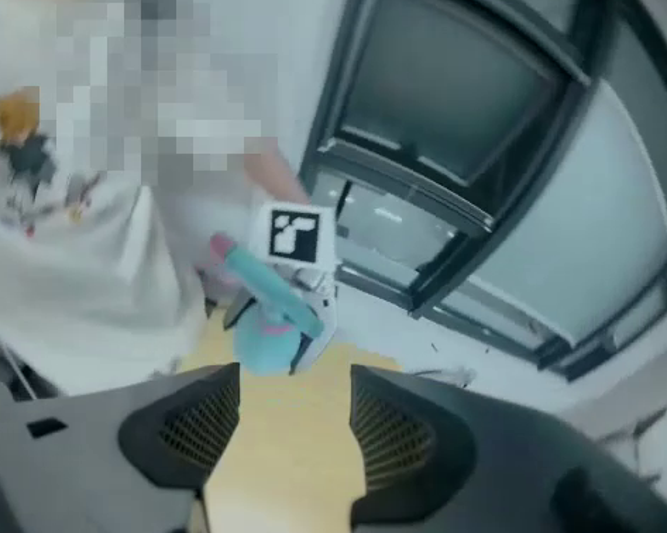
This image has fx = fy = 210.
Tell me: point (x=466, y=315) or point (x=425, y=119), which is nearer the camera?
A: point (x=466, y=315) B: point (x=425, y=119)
B
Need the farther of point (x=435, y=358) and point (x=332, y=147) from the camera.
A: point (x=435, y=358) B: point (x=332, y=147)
A
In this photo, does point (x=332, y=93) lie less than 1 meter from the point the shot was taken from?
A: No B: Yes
B
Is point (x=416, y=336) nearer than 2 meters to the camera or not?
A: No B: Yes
B
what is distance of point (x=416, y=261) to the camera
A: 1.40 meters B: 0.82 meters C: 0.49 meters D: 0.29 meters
A
